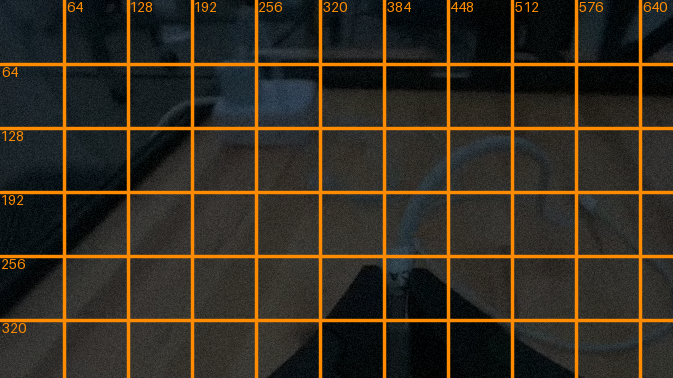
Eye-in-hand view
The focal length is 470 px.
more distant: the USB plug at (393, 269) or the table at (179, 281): the table
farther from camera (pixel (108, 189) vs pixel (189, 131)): pixel (189, 131)
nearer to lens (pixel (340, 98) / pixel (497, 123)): pixel (497, 123)
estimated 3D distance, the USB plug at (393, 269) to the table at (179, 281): 10.9 inches
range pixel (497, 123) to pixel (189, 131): 14.2 inches
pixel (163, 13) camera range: 117.4 inches
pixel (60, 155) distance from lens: 86.8 inches
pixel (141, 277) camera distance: 13.8 inches
